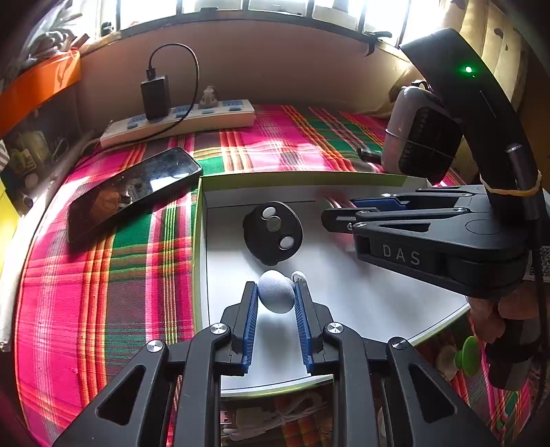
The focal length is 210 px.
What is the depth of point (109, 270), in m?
0.131
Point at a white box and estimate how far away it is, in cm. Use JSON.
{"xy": [361, 309], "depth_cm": 13.5}
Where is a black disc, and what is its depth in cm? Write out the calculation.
Position in the image: (273, 232)
Opposite edges: (246, 245), (298, 218)
Apparent size = sqrt((298 - 246)^2 + (245 - 218)^2) = 59 px
Physical size: about 4.1 cm
Depth = focal length * physical size / apparent size = 210 * 4.1 / 59 = 14.6 cm
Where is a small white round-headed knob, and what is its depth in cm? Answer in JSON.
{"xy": [276, 291], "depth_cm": 10.9}
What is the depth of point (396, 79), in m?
0.400
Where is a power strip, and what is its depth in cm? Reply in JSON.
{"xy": [197, 118], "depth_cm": 26.0}
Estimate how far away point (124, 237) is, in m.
0.150
